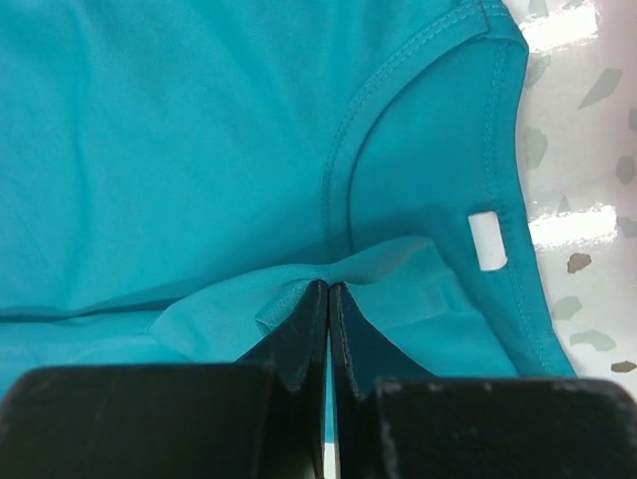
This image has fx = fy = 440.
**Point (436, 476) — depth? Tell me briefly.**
From where the picture was taken, point (436, 476) is about 2.8 centimetres away.

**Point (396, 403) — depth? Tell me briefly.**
From where the picture was taken, point (396, 403) is about 3.2 centimetres away.

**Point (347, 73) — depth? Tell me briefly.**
From where the picture was taken, point (347, 73) is about 19.0 centimetres away.

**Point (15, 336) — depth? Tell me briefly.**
From where the picture was taken, point (15, 336) is about 31.3 centimetres away.

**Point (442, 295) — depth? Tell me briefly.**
From where the picture was taken, point (442, 295) is about 20.7 centimetres away.

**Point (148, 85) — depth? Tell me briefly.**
From where the picture was taken, point (148, 85) is about 22.1 centimetres away.

